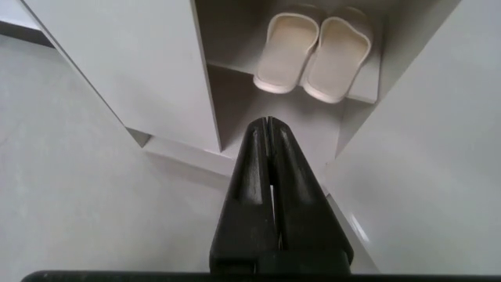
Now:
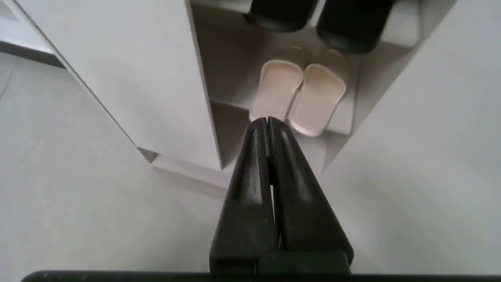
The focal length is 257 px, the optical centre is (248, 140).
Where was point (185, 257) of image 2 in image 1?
[177, 253]
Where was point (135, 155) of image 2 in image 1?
[124, 138]
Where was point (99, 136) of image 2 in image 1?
[88, 120]
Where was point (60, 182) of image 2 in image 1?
[42, 169]
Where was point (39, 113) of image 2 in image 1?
[24, 96]
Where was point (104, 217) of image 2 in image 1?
[89, 207]
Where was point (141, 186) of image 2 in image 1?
[131, 174]
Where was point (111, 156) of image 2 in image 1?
[100, 141]
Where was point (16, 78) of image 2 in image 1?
[0, 58]
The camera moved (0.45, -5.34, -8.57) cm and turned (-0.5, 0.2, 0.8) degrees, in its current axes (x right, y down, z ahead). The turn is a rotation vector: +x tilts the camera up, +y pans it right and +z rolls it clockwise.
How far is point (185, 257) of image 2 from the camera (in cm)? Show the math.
Same point in image 1: (177, 253)
Lens distortion: small
With the camera's turn undone = (177, 253) rotated by (0.5, -0.2, -0.8) degrees = (178, 251)
Disparity in x = 178 - 185 = -7 px, too small to triangulate
Depth: about 75.9 cm
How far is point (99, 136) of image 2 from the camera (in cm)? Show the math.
Same point in image 1: (88, 120)
Lens distortion: small
With the camera's turn undone = (88, 120) rotated by (0.5, -0.2, -0.8) degrees = (86, 120)
Disparity in y = 120 - 136 = -16 px
Pixels from centre = 120 - 140 = -20 px
Depth = (focal length * move down - pixels from centre * move ahead) / disparity = (257 * (-5.34) - (-20) * (-8.57)) / (-16) = (-1372.38 - 171.4) / (-16) = -1543.78 / (-16) = 96.5 cm
